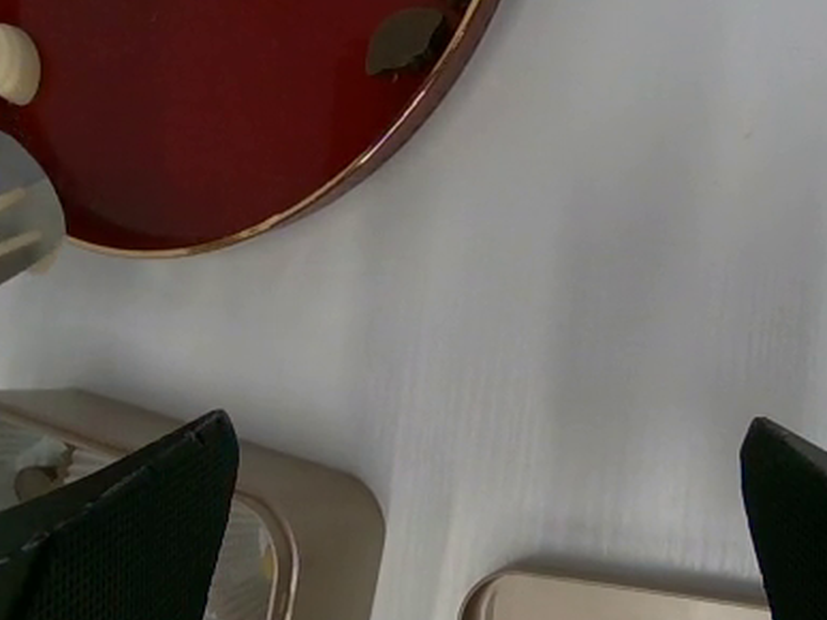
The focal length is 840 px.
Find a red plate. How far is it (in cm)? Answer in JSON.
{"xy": [206, 110], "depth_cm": 33.9}
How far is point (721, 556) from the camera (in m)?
0.26
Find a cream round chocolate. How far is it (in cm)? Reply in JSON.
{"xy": [7, 52], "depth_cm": 37.1}
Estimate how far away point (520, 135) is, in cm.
29.1
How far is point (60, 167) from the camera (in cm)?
37.1
